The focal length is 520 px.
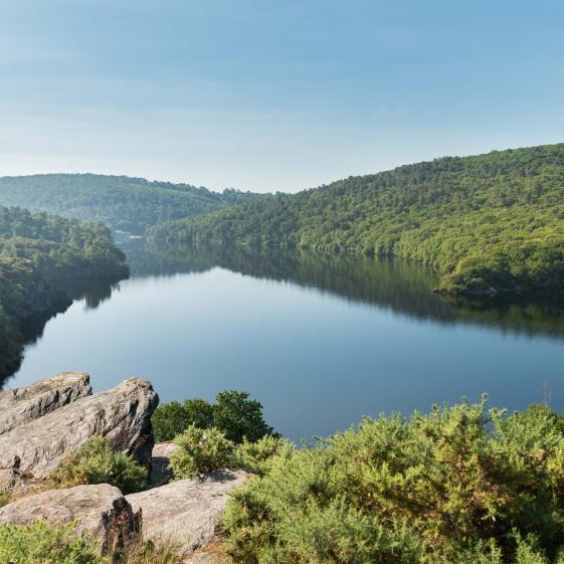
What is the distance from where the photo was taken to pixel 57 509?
995 centimetres

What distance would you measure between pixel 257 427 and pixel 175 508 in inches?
896

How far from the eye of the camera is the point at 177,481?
16.2 meters

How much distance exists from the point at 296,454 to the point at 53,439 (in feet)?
40.6

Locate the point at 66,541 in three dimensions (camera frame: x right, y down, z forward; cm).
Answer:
(-293, 354, 702)

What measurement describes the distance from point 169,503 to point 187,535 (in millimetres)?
2084

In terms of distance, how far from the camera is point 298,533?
7498 millimetres

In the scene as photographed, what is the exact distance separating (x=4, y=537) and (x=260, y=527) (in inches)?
195

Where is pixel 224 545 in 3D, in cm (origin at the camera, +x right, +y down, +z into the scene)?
(-119, 549, 1066)

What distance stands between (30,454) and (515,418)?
668 inches

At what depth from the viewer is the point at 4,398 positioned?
23530mm

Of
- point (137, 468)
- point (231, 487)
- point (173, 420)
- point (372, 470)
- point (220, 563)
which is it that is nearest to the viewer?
point (372, 470)

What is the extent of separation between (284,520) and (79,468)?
969 cm

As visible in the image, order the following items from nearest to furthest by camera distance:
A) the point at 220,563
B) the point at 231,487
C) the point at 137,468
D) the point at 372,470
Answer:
the point at 372,470
the point at 220,563
the point at 231,487
the point at 137,468

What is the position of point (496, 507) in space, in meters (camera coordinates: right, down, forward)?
(3.12, 3.29, 7.40)

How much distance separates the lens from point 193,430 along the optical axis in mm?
17587

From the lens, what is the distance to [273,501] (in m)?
9.21

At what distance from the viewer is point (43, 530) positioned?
22.6 feet

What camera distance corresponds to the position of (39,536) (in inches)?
267

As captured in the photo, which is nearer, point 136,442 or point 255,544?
point 255,544

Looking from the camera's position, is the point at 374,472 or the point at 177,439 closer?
the point at 374,472

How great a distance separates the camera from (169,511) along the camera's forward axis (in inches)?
517

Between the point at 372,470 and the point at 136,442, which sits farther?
the point at 136,442
